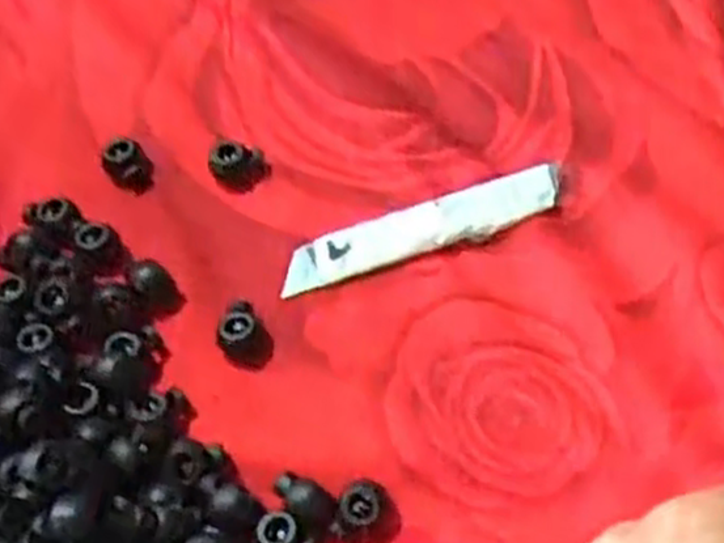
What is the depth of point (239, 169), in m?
0.362
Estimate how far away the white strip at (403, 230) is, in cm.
35.1
